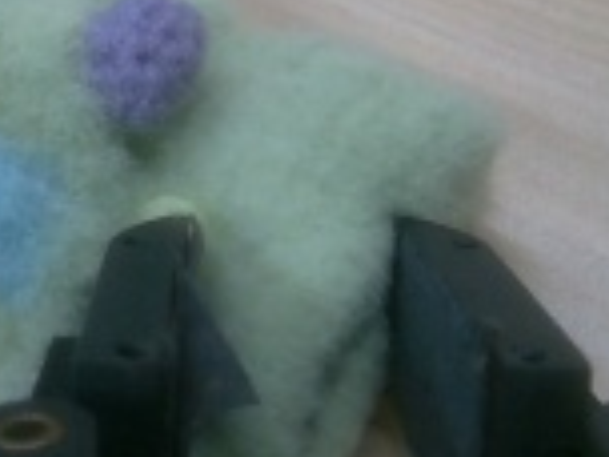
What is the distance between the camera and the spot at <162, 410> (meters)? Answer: 0.069 meters
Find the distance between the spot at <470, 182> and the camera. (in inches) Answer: 4.7 inches
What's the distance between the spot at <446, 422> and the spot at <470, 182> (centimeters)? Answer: 4.5 centimeters
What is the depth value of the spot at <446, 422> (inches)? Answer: 3.3 inches
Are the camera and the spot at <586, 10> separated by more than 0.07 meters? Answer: Yes
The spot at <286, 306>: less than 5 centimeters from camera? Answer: No
